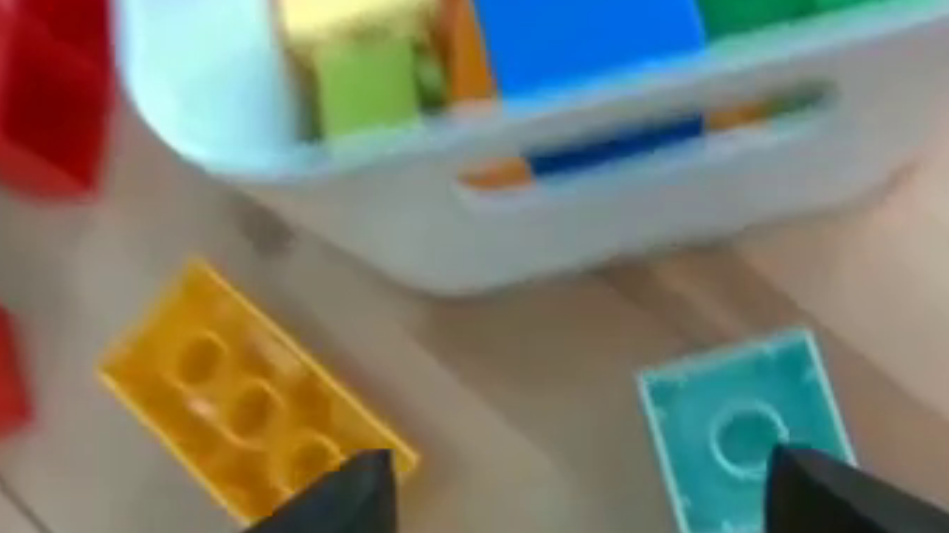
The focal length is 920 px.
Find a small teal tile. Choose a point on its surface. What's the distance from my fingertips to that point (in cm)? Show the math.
Where the fingertips would meet: pixel (602, 498), depth ≈ 10.9 cm
Small teal tile: pixel (742, 436), depth ≈ 16.3 cm
Forward = object depth - fingertip depth = 16.3 - 10.9 = 5.4 cm
Right of the fingertips ≈ 3.0 cm
Down from the fingertips ≈ -0.2 cm
Straight-line distance = √(forward² + right² + down²) = √(5.4² + 3.0² + (-0.2)²) = 6.2 cm
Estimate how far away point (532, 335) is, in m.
0.19
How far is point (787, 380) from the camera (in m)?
0.17
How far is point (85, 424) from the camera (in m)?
0.21
